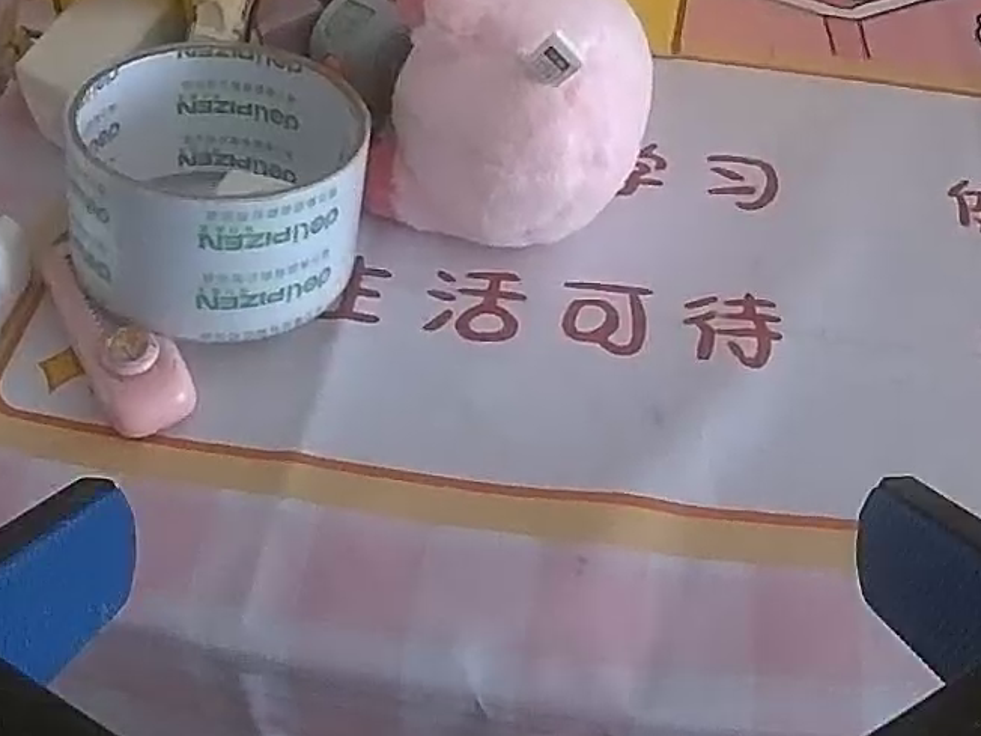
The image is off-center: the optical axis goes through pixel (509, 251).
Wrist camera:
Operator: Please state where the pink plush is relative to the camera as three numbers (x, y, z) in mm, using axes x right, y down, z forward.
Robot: (7, -30, 283)
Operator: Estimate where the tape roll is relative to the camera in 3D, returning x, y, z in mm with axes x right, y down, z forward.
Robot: (-64, -2, 261)
